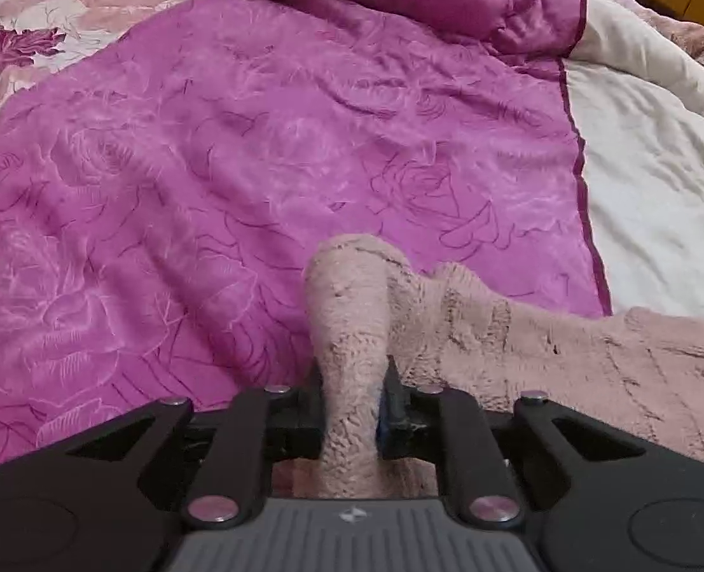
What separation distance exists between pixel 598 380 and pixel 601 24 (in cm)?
47.4

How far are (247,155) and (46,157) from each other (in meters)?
0.119

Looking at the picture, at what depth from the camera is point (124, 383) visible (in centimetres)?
16.5

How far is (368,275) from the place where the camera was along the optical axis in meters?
0.156

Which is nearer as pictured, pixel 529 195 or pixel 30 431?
pixel 30 431

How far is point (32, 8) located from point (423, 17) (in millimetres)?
411

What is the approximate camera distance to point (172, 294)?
0.645 ft

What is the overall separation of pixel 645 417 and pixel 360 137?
23.8 centimetres

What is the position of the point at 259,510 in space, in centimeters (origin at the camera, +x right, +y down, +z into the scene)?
(-1.3, 3.3, 6.2)

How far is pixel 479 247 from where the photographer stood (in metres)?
0.267

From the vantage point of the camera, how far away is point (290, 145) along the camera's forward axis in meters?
0.265

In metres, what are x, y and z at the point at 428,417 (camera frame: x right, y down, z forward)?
(0.017, 0.030, 0.104)

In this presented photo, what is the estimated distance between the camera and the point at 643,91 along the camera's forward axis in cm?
44.4

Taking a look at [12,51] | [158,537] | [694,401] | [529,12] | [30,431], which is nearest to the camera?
[158,537]

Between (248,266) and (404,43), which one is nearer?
(248,266)

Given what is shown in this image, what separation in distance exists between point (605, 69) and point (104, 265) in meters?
0.552

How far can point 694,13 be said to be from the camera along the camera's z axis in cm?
151.7

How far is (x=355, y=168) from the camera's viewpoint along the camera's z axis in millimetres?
282

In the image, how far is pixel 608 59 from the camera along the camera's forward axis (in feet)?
1.513

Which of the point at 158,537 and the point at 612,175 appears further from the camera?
the point at 612,175

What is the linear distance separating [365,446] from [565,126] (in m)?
0.396

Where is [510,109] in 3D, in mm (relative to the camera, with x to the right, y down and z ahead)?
(139, -153, 380)

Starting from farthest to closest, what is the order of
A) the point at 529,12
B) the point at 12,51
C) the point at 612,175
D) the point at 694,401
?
the point at 529,12 → the point at 612,175 → the point at 12,51 → the point at 694,401
